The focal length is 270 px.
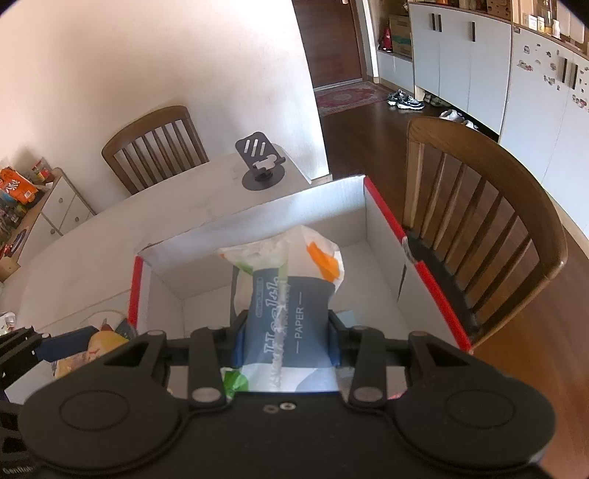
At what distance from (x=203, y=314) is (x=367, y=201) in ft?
0.819

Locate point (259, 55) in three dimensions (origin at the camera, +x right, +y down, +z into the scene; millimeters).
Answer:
(-123, -828, 937)

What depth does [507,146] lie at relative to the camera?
1.258m

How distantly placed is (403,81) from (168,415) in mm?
2804

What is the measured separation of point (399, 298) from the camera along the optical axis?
285 mm

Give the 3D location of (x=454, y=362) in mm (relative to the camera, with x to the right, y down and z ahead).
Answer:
(50, 33, 67)

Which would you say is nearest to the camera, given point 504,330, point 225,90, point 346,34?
point 504,330

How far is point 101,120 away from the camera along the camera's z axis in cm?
90.8

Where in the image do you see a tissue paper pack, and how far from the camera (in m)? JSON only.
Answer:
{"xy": [291, 309], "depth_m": 0.112}

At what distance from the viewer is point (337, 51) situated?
7.360 ft

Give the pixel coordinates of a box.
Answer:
(381, 261)

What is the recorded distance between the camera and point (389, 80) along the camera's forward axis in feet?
7.399

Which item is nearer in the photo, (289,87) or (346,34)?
(289,87)

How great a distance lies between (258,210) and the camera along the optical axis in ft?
0.946

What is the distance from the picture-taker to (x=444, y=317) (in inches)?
7.04

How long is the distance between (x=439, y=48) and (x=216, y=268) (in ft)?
7.129

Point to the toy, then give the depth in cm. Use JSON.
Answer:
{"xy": [99, 346], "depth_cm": 14.6}

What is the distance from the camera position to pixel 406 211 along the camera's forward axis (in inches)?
28.15

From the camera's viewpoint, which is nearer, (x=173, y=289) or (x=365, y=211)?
(x=365, y=211)

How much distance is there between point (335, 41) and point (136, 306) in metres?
2.973
